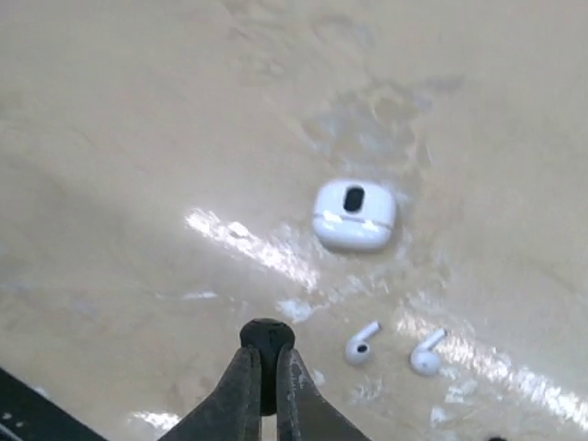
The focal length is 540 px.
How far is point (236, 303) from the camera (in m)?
0.373
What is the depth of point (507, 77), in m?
0.368
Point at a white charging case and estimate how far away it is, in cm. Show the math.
Position in the image: (354, 211)
Endpoints: (314, 215), (395, 215)
Apparent size = 395 - 314 = 81 px
Physical size ~ 5.2 cm
Depth = focal length * physical size / apparent size = 540 * 5.2 / 81 = 34.7 cm
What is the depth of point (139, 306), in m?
0.388
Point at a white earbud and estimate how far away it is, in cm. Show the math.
Position in the image: (424, 361)
Endpoints: (422, 375), (431, 333)
Apparent size = sqrt((431 - 422)**2 + (375 - 333)**2) = 43 px
Physical size ~ 2.7 cm
Depth = focal length * physical size / apparent size = 540 * 2.7 / 43 = 33.9 cm
